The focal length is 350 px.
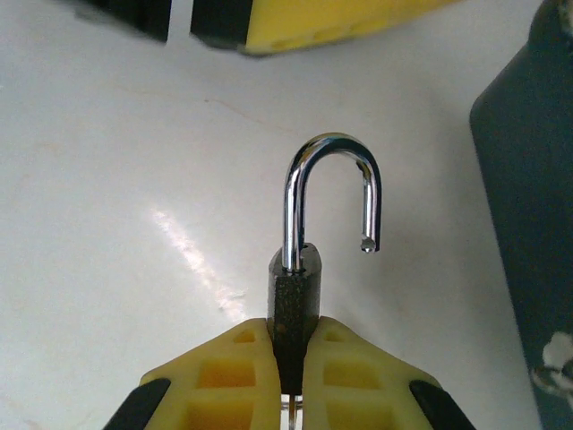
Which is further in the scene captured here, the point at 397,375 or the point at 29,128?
the point at 29,128

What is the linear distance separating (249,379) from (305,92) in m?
0.11

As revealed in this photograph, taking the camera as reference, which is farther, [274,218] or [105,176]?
[105,176]

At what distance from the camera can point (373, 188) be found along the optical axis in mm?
93

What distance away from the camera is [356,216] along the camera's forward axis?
0.14 meters

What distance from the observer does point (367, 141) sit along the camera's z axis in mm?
136

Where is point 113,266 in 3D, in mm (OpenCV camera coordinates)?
(-82, 25, 167)

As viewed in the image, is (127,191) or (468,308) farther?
(127,191)

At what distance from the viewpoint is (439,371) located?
130 mm

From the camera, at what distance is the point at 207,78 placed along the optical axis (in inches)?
6.03

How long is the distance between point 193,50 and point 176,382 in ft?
0.46

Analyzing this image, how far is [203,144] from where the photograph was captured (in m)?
0.15

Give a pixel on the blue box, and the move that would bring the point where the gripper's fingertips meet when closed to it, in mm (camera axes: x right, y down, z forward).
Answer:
[528,225], offset (64, -31, 0)

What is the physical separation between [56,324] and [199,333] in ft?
0.26

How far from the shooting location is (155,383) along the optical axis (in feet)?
0.21

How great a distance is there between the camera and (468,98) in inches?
4.97

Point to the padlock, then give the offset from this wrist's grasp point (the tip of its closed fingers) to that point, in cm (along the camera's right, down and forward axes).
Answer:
[293,290], offset (0.0, -1.7, -1.6)

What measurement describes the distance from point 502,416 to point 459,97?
0.380ft

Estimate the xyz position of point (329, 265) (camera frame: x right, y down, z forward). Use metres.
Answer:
(0.018, 0.021, 0.140)
